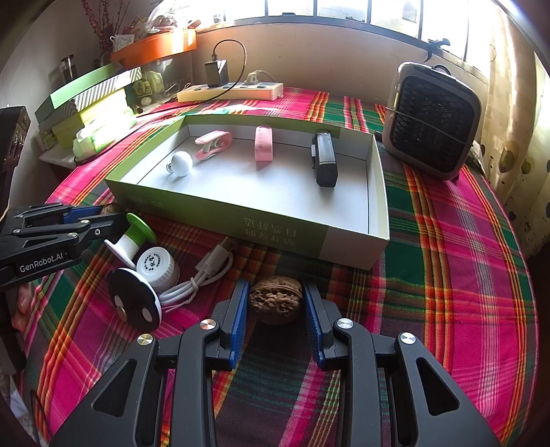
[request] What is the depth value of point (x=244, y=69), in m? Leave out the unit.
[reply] 0.493
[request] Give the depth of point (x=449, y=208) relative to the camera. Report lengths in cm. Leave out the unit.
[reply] 17.7
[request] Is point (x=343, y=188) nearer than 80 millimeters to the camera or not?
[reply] no
